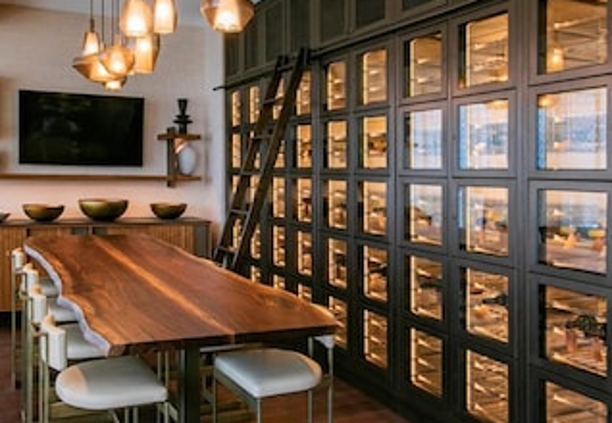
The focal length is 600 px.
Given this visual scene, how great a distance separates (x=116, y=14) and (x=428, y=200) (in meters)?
3.82

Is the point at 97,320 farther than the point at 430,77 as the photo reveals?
No

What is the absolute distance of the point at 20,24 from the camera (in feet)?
18.4

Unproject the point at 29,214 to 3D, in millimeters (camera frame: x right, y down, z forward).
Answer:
(-2636, 28, 5414)

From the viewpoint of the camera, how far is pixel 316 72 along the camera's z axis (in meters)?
4.54

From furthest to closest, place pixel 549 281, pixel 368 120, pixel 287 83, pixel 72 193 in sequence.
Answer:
pixel 72 193, pixel 287 83, pixel 368 120, pixel 549 281

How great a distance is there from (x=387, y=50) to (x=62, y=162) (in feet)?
11.9

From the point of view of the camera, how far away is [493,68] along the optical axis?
3213 mm

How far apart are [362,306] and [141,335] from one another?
233 centimetres

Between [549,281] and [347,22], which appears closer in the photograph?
[549,281]

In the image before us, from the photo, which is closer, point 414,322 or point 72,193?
point 414,322

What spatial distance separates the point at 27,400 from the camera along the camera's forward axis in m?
2.61

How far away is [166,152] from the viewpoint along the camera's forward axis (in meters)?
6.39

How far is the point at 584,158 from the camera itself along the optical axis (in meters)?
2.71

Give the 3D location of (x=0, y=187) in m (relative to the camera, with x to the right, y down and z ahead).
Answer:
(-3.04, -0.24, 5.63)

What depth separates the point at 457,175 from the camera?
10.7ft

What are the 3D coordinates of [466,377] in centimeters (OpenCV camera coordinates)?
(82, 86, 323)

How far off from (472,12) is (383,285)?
1.70 metres

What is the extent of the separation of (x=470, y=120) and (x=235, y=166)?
321 centimetres

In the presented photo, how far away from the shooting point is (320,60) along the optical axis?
4.51 meters

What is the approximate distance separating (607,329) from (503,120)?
43.2 inches

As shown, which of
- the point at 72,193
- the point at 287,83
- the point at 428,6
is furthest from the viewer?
the point at 72,193

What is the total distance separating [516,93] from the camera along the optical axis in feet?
9.59
